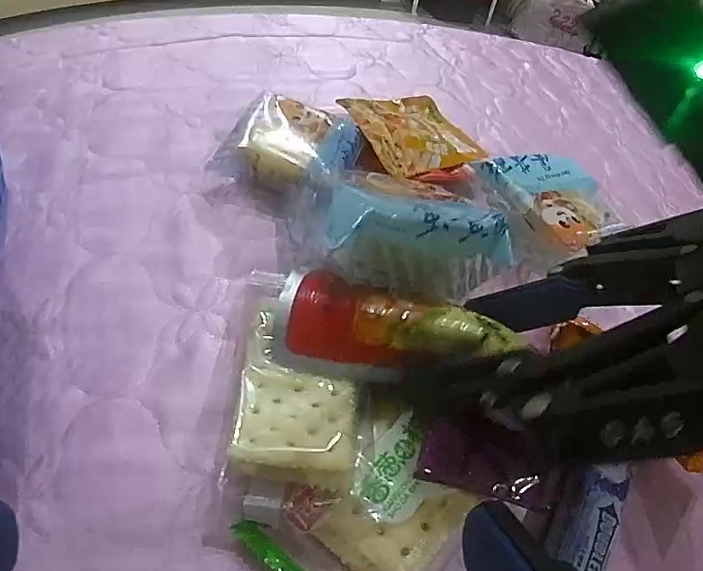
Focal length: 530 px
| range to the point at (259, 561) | 0.154 m. |
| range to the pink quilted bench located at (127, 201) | 0.239 m. |
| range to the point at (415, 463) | 0.173 m. |
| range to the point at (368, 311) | 0.181 m. |
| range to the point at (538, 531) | 0.181 m. |
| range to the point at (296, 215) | 0.255 m. |
